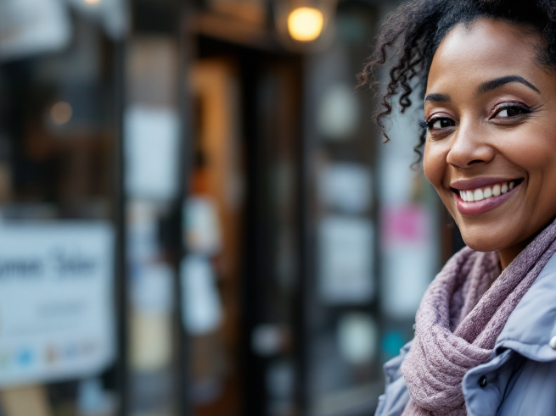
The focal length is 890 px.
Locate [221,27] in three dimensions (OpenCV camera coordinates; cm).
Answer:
(-35, -113, 559)

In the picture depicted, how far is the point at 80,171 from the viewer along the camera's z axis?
465 centimetres

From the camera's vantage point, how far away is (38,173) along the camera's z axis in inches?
175

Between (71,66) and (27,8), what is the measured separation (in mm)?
380

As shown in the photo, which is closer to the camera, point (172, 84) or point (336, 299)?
point (172, 84)

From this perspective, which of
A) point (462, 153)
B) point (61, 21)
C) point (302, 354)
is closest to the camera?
point (462, 153)

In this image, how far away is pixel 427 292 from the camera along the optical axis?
199 cm

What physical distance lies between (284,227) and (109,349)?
1.94m

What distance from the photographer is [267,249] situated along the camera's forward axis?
634 cm

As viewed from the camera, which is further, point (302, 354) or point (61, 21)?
point (302, 354)

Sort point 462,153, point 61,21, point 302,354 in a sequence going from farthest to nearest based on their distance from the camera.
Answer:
point 302,354, point 61,21, point 462,153

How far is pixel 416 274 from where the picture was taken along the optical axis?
293 inches

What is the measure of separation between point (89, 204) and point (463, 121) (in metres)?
3.24

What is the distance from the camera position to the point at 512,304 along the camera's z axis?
1.65 m

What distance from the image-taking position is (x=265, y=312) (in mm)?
6309

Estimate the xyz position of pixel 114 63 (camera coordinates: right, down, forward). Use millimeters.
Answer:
(-868, -768, 4819)

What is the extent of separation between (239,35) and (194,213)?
1.23 metres

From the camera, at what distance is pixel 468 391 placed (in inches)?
60.2

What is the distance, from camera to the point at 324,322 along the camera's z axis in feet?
21.2

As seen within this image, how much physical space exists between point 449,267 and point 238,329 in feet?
14.4

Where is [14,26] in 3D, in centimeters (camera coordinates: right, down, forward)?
(-125, -86, 433)

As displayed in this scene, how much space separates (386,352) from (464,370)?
5.64 m
